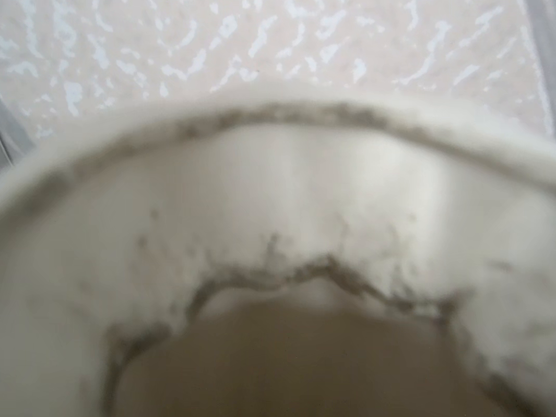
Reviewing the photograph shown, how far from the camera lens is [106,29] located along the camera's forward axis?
181 mm

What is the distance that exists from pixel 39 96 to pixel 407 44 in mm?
213

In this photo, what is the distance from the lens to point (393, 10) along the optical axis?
6.98 inches

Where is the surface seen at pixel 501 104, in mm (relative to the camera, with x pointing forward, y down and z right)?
(207, -54, 123)

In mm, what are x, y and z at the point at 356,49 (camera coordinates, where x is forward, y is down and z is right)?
(188, -78, 40)

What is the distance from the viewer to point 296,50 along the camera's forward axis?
0.189m

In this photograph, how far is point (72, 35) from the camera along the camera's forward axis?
7.19 inches

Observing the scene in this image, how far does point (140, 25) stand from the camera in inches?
7.10

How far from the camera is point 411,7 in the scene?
0.579 ft

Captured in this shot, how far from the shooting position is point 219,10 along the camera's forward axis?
176 mm

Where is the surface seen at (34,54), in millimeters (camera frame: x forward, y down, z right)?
(189, -82, -139)

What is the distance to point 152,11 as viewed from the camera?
0.578 feet

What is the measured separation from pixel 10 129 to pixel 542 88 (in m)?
0.319

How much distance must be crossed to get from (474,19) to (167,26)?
0.503 feet

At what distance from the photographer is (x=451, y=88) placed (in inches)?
7.94

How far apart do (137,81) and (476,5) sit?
0.179 meters

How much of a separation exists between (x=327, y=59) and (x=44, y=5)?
0.151m
